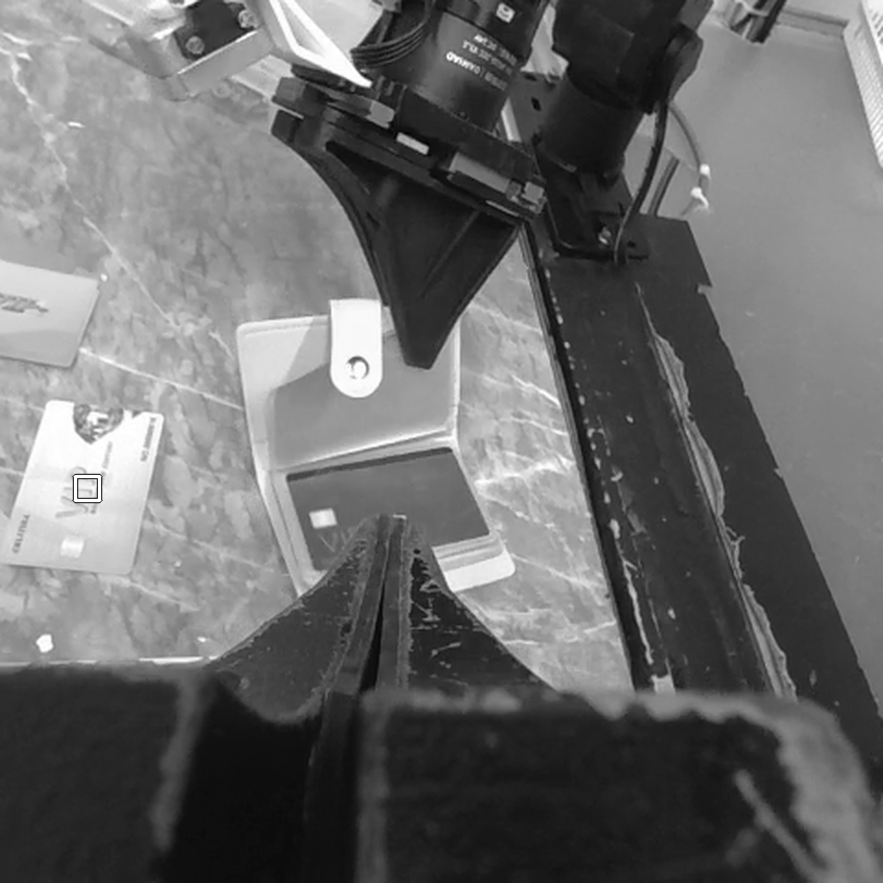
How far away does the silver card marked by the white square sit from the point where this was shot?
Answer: 0.357 meters
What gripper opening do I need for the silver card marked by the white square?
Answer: 0.054 meters
